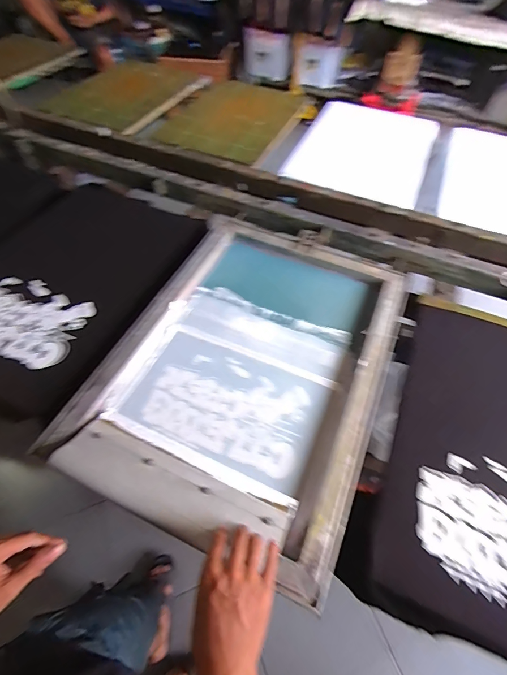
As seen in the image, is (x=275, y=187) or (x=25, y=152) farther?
(x=25, y=152)

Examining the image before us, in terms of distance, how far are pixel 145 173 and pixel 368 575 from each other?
3.538 ft

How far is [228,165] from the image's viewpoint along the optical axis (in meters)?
1.08

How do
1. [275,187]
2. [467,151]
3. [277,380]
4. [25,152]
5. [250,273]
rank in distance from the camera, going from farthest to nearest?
[467,151] → [25,152] → [275,187] → [250,273] → [277,380]

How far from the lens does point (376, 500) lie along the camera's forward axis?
0.57 m

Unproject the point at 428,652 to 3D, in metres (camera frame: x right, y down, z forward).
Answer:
(0.587, 1.060, 1.172)

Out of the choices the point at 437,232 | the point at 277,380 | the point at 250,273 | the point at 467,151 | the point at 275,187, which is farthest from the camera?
the point at 467,151

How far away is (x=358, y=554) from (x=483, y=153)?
1622mm

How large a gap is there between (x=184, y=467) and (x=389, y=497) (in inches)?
13.17

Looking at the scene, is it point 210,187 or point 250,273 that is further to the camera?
point 210,187

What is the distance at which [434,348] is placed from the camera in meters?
0.76

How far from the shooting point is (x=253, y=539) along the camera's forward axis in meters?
0.43

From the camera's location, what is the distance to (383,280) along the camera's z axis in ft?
2.69

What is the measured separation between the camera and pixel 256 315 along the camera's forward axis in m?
0.77

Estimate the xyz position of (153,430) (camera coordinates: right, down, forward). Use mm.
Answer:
(-171, 159, 601)

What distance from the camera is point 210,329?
0.74 meters

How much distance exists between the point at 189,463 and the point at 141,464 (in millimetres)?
75

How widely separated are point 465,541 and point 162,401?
0.53 m

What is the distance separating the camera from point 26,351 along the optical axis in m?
0.70

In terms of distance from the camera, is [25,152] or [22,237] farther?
[25,152]

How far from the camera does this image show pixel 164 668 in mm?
1086

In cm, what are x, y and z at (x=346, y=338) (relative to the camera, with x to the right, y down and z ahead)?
(19.4, 0.1, 73.3)

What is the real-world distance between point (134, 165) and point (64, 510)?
1277 mm
